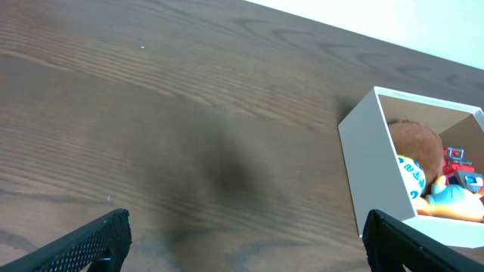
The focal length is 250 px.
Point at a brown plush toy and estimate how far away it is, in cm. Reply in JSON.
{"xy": [417, 142], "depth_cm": 32.9}
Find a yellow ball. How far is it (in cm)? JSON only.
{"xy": [411, 168], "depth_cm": 30.4}
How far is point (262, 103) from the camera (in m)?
0.421
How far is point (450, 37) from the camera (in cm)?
58.9
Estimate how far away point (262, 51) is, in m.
0.496
